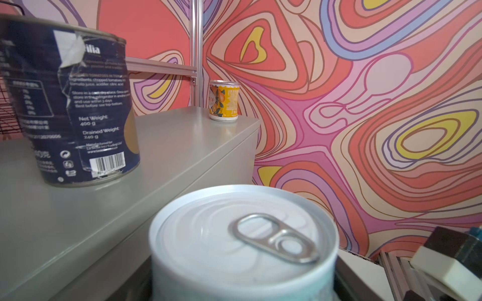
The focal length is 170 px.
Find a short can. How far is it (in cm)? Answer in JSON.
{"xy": [223, 93], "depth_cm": 34.3}
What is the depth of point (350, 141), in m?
0.488
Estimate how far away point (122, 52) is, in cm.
13.8
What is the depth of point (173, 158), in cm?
19.5
